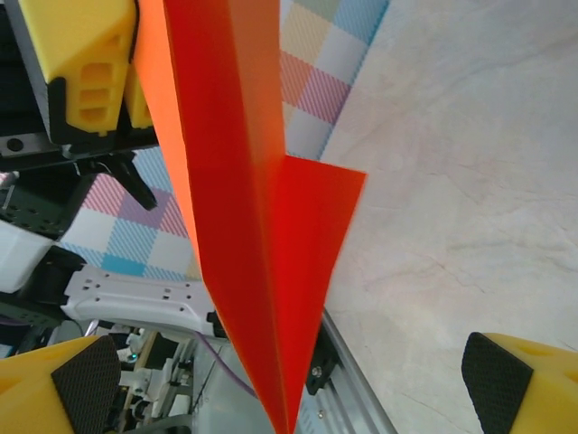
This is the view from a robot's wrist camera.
From the end effector fingertips to the orange paper seen at 223,151 it is 0.05 m.
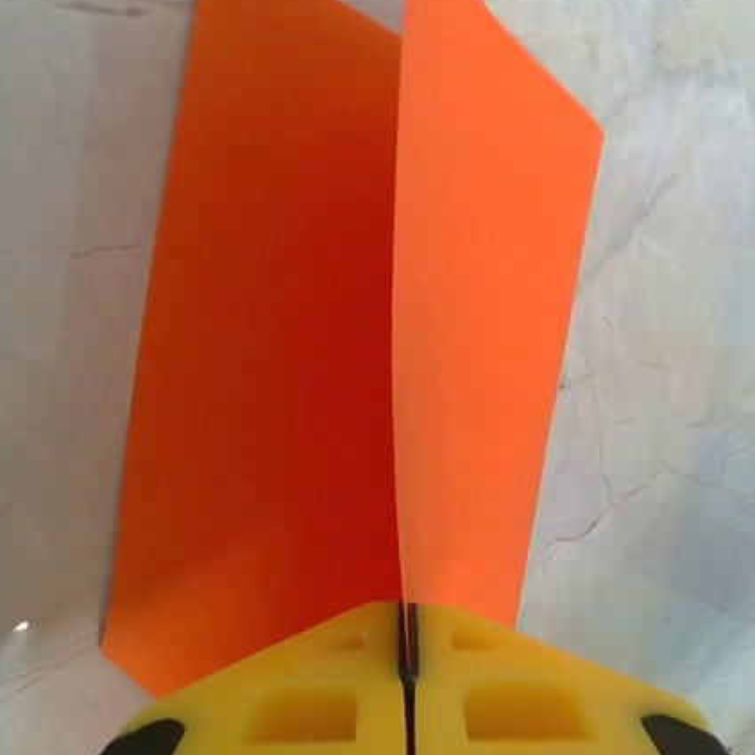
From the end effector fingertips to the orange paper seen at 308,292 it is 0.05 m.
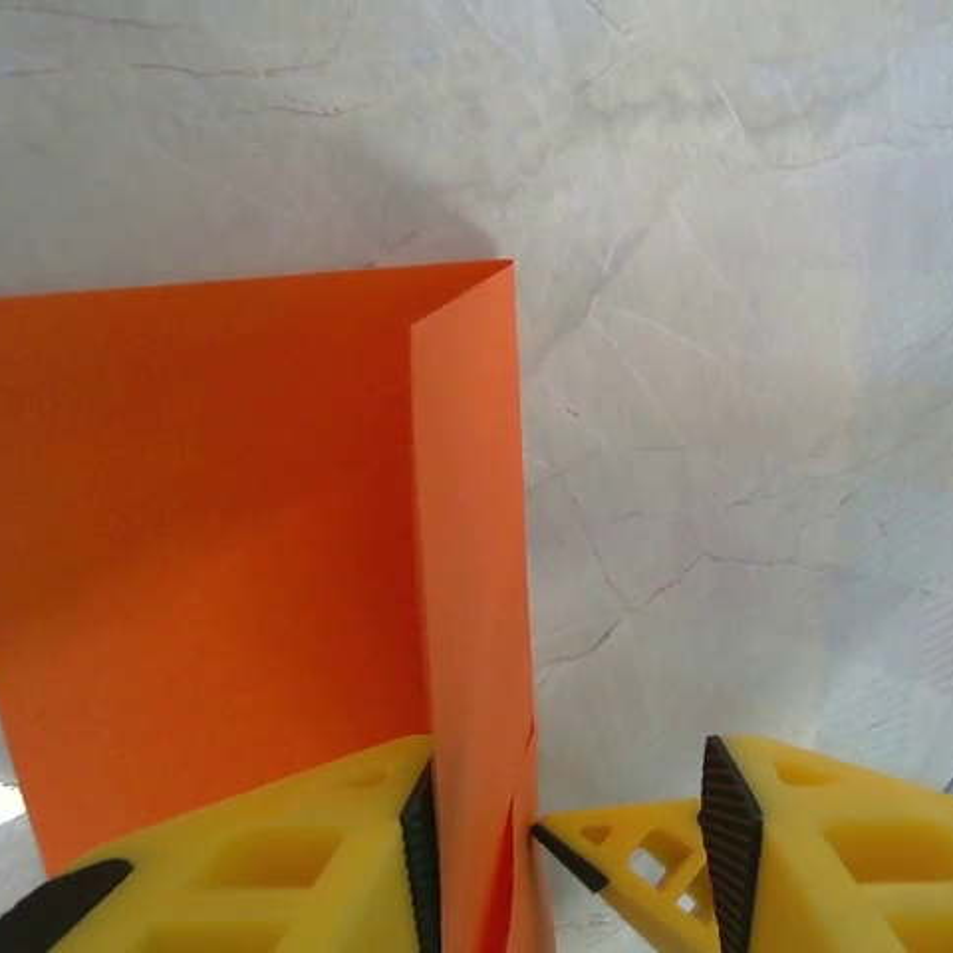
From the end effector fingertips to the orange paper seen at 239,495 it is 0.07 m.
